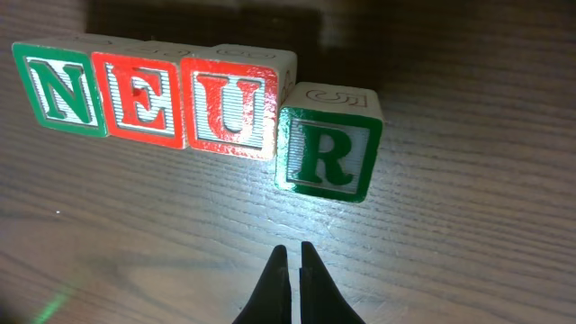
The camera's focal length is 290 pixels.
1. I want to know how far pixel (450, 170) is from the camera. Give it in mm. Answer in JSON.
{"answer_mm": 114}
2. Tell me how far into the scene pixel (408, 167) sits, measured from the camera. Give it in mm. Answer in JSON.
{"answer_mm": 118}
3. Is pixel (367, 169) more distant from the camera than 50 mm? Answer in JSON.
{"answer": true}
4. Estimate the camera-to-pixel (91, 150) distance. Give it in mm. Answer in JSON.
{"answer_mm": 150}
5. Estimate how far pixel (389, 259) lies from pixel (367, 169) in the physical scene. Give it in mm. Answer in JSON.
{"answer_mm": 75}
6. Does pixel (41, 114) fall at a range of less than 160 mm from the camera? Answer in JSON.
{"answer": true}
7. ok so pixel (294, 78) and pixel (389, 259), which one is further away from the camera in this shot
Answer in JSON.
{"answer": "pixel (389, 259)"}
